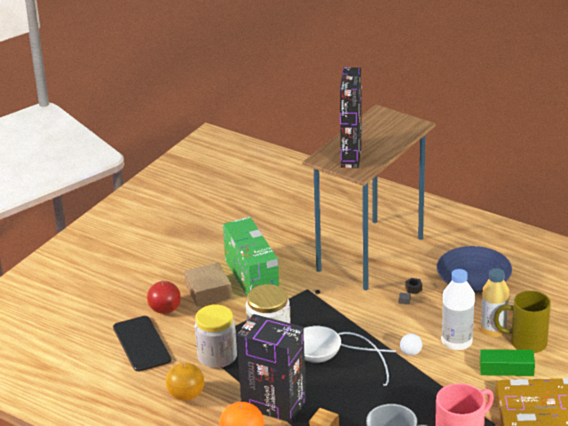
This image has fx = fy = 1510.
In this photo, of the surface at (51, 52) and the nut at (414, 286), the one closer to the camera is the nut at (414, 286).
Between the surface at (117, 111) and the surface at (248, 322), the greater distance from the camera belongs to the surface at (117, 111).
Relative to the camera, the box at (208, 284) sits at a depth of 3.1 m.
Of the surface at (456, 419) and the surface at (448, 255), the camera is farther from the surface at (448, 255).
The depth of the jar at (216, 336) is 2.9 m.
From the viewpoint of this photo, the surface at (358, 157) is 3.0 m away.
